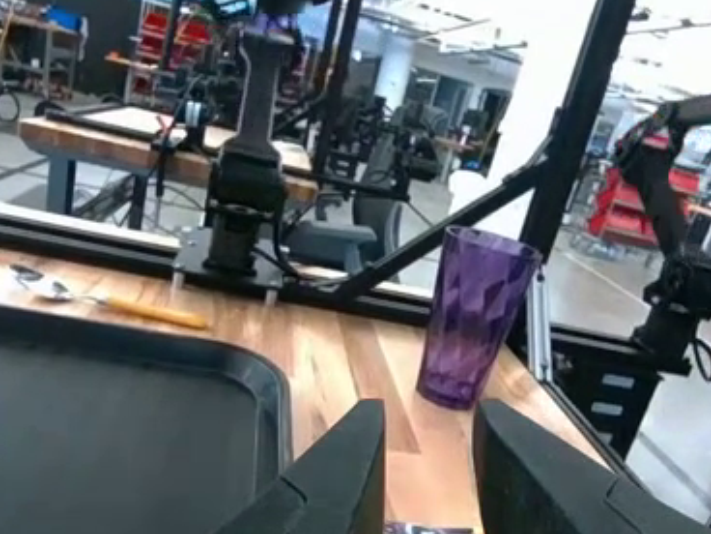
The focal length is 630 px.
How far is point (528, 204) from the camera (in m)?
0.772
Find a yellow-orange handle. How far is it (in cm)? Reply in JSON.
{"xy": [170, 316], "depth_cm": 62.1}
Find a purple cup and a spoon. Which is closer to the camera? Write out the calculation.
Purple cup: pixel (487, 264), depth: about 54.7 cm
Spoon: pixel (47, 287), depth: about 62.3 cm
Comparison: 54.7 < 62.3
Closer to the camera: purple cup
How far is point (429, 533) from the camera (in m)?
0.403
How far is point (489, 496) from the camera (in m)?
0.093
